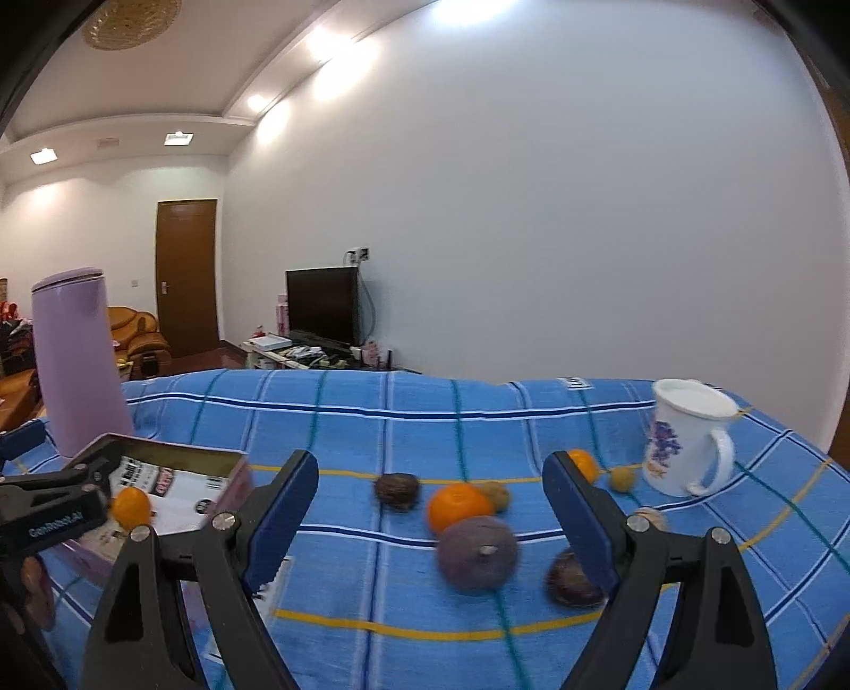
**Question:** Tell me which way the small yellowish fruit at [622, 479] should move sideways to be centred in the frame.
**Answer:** left

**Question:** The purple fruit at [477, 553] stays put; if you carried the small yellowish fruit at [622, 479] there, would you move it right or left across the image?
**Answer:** left

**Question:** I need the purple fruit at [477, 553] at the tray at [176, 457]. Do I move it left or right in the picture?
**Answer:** left

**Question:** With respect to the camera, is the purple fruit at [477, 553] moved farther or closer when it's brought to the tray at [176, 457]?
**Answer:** farther

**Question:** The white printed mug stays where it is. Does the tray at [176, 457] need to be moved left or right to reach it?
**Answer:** right

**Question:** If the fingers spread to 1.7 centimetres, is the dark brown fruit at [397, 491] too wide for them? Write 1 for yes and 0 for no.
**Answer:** 1

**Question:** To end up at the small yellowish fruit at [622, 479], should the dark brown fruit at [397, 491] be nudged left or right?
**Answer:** right

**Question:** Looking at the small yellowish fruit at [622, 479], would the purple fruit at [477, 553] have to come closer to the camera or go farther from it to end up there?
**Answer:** farther

